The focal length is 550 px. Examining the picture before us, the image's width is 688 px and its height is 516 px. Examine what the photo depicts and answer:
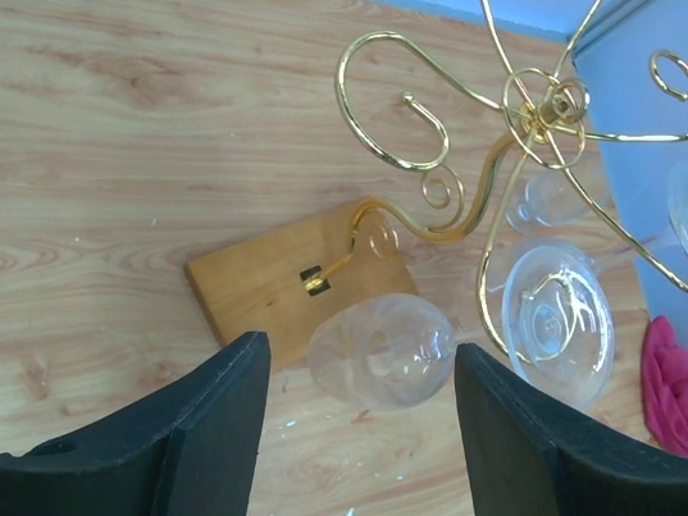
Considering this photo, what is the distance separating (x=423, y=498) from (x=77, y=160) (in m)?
0.449

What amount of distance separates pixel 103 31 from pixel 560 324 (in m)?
0.500

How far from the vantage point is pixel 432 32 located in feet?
2.466

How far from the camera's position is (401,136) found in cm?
66.8

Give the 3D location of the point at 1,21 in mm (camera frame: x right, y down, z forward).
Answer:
(-296, -205, 492)

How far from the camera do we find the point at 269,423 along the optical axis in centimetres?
49.1

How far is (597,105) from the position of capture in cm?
92.8

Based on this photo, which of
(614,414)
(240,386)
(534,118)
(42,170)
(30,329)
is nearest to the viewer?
(240,386)

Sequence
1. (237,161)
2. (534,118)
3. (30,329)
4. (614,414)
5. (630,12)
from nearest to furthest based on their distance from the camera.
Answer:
1. (534,118)
2. (30,329)
3. (237,161)
4. (614,414)
5. (630,12)

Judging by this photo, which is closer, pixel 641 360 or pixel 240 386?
pixel 240 386

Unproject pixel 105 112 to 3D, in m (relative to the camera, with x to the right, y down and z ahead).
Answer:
(-0.215, -0.131, 0.509)

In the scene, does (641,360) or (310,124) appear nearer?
(310,124)

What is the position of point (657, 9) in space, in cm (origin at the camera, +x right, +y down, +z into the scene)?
(47.8, -37.8, 83.3)

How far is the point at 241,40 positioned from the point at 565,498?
0.613 m

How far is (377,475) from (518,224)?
0.374 metres

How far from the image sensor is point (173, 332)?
0.477 m

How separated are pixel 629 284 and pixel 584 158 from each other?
0.203m

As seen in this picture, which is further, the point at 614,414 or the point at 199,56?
the point at 614,414

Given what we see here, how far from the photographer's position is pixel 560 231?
2.476 ft

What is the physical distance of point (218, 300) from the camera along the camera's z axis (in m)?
0.483

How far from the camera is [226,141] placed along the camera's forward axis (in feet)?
1.826

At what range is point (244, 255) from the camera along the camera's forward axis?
508mm

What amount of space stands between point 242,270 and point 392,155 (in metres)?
0.249
